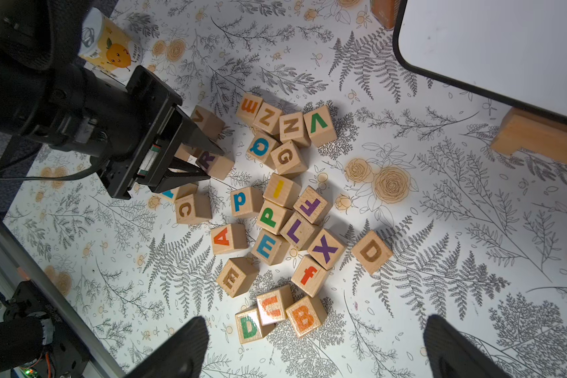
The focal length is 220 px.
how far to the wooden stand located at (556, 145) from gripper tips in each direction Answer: Right by 18.5 centimetres, up by 4.7 centimetres, forward by 10.9 centimetres.
